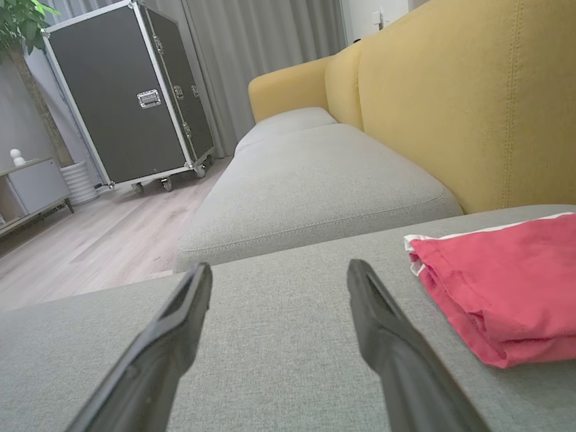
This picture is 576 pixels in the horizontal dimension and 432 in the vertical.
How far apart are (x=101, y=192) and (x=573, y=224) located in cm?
377.2

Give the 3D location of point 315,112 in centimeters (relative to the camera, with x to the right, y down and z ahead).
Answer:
(17.3, -66.1, 223.4)

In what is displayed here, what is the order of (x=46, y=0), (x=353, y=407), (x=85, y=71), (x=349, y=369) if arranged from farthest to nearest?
(x=46, y=0) → (x=85, y=71) → (x=349, y=369) → (x=353, y=407)

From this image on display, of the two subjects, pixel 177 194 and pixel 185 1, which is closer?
pixel 177 194

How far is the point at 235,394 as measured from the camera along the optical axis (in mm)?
224

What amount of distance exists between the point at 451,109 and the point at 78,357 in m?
0.692

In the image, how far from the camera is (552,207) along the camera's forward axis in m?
0.443

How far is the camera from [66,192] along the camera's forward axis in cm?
275.2

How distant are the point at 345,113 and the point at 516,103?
4.443 ft

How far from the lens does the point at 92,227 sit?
2.250m

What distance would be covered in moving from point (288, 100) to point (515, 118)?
7.689ft

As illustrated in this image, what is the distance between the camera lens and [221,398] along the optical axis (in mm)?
223

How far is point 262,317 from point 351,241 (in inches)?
7.29

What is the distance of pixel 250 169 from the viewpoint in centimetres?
99.8

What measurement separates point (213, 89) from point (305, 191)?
122.88 inches

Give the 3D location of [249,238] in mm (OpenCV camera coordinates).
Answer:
(-72, 42, 622)

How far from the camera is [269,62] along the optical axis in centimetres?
339.1

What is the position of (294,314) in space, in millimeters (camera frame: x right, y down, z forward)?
(6, 88, 294)

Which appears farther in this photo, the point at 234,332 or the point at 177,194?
the point at 177,194

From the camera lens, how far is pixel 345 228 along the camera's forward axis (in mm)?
605

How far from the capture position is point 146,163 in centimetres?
260.6

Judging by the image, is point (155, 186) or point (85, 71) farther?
point (155, 186)

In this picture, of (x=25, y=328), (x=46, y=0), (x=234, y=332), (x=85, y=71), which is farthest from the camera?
(x=46, y=0)
